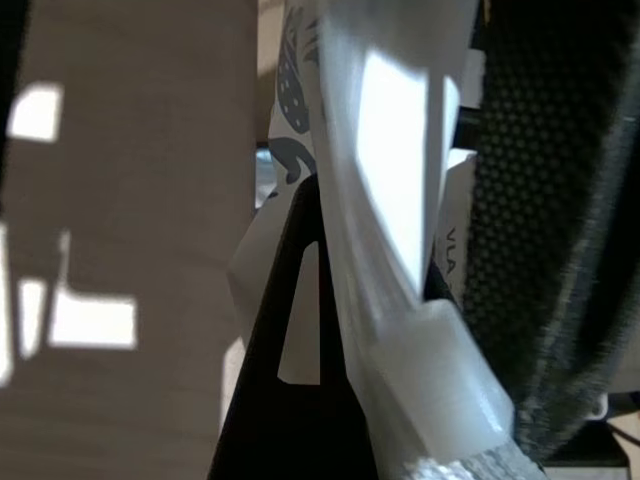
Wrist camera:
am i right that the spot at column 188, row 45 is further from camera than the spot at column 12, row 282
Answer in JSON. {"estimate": true}
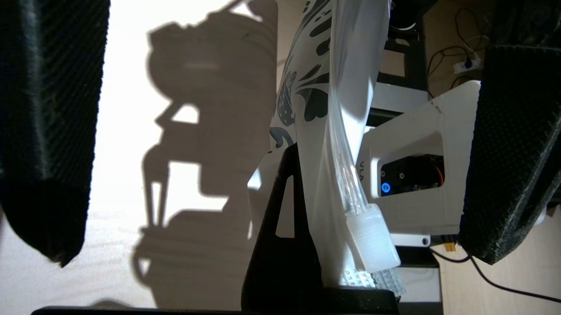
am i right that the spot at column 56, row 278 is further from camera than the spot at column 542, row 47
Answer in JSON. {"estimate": true}
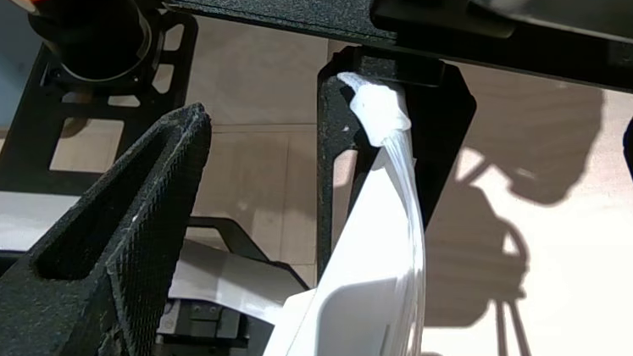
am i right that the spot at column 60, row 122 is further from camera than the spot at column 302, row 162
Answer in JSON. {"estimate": false}
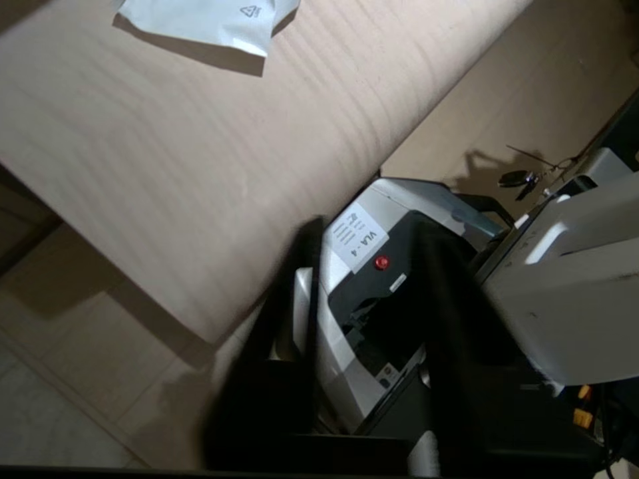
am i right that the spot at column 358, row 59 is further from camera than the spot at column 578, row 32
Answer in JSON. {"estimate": false}
